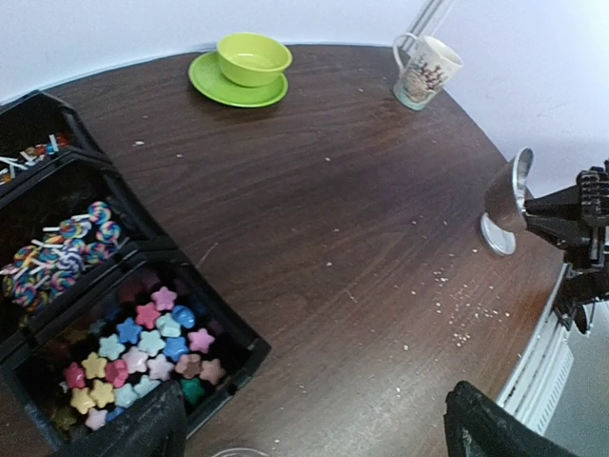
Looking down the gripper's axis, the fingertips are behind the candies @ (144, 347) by 11.1 centimeters.
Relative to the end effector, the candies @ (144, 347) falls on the left.
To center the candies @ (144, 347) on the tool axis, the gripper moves 14.5 centimeters left and 9.5 centimeters down.
